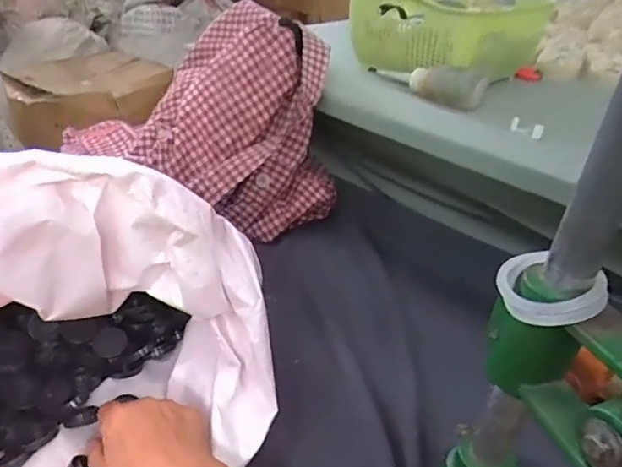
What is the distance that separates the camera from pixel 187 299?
42.5 cm

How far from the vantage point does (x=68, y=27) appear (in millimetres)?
2101

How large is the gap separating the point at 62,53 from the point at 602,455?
88.44 inches

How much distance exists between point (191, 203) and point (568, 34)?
37.39 inches

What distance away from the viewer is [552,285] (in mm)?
329

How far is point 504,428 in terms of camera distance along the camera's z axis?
394mm

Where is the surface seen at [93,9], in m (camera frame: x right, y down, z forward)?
(-0.909, -0.930, 2.211)

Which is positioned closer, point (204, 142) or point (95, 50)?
point (204, 142)

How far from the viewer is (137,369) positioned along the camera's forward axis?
0.49 metres

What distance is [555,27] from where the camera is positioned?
44.41 inches

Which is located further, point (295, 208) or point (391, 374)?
point (295, 208)

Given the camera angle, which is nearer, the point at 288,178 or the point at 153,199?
the point at 153,199

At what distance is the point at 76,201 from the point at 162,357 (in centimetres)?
19.7

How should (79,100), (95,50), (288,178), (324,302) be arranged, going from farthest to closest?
(95,50) > (79,100) > (288,178) > (324,302)

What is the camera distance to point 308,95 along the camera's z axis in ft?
2.22

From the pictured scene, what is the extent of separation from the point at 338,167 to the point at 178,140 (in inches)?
15.42

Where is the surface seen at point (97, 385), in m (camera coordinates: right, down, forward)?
(-0.198, 0.141, 0.468)

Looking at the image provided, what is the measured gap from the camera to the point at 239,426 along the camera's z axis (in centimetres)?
42.1

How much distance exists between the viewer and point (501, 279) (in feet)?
1.14

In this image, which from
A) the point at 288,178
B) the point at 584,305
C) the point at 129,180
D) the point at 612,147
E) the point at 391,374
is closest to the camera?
the point at 612,147

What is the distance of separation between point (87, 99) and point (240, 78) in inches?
43.69

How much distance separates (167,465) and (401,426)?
0.760 feet

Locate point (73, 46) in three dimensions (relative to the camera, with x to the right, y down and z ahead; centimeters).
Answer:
(-92.7, -72.8, 204.7)
